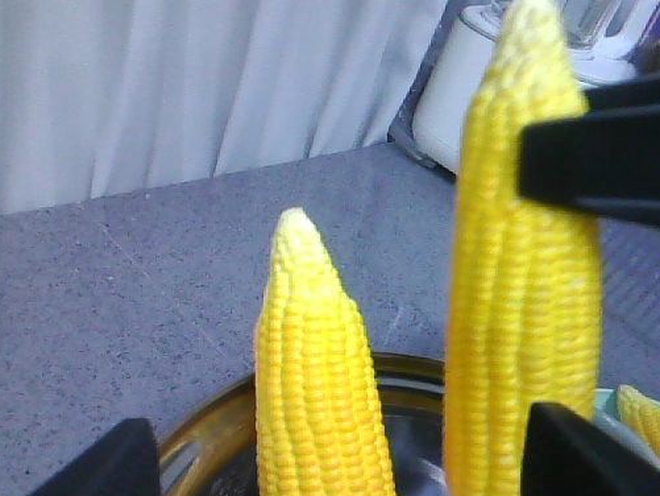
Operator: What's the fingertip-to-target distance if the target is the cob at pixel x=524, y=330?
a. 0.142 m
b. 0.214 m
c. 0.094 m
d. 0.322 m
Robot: c. 0.094 m
